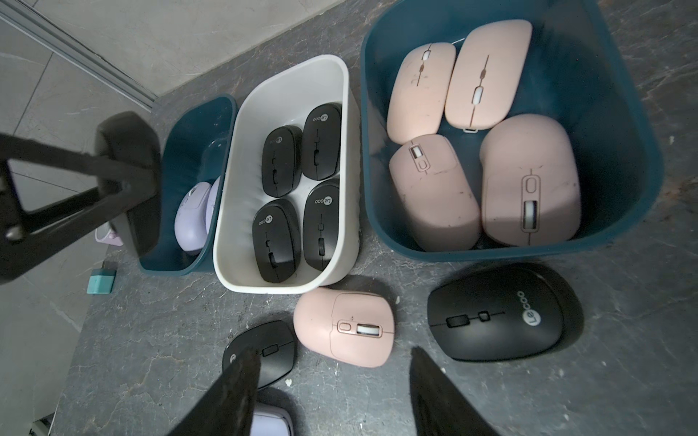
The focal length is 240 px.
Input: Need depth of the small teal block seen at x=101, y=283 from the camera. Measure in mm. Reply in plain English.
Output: Close to 475 mm.
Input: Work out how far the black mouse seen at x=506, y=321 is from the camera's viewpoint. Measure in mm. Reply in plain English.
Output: Approximately 167 mm.
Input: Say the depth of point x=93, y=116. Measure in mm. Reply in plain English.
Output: 594 mm, roughly.
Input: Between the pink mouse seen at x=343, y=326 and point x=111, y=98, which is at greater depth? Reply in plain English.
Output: Point x=111, y=98 is further.
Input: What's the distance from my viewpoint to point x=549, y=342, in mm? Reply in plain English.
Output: Roughly 156 mm.
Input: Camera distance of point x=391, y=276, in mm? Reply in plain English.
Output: Approximately 240 mm.
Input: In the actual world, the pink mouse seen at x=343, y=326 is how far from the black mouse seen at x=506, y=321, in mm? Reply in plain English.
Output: About 121 mm.
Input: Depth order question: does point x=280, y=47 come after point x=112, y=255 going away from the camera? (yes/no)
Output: no
